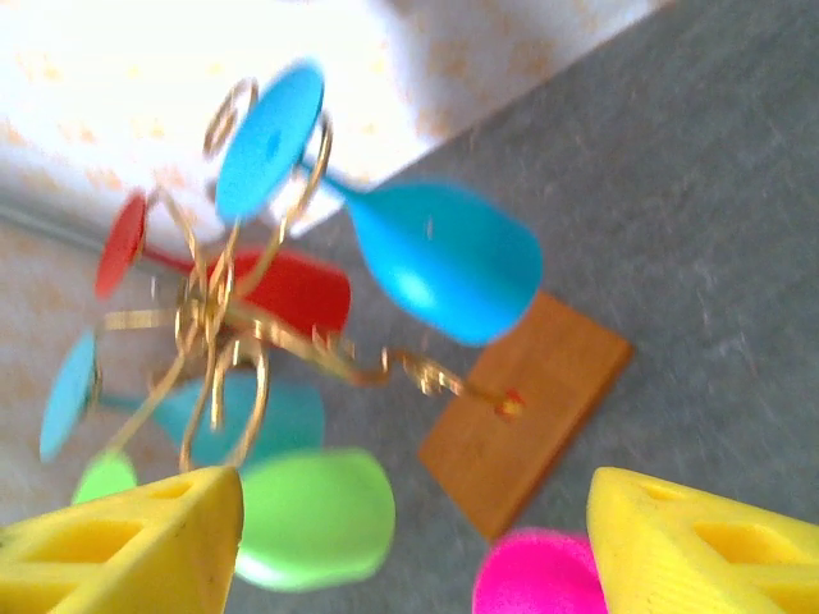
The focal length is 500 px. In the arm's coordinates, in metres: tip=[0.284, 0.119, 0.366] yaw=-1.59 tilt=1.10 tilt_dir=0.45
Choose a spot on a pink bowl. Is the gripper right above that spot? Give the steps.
Pink bowl: at (539, 569)
Spot straight below the gripper: (773, 533)
Offset right in the image ≈ -0.088 m
Offset up in the image ≈ -0.020 m
Image right, in the arm's axes = (cos(yaw), sin(yaw)) = (cos(-1.59), sin(-1.59)) = (-0.019, -1.000)
Image up, in the arm's axes = (-sin(yaw), cos(yaw)) = (1.000, -0.019)
Move = offset right · image right + offset up · image up = -0.088 · (-0.019, -1.000) + (-0.020) · (1.000, -0.019) = (-0.018, 0.088) m
Goal = tip + move = (0.284, 0.119) + (-0.018, 0.088) = (0.266, 0.207) m
Distance to move = √((-0.018)² + 0.088²) = 0.090 m
Lined up (within 0.02 m)? 0.090 ≥ 0.02, so no
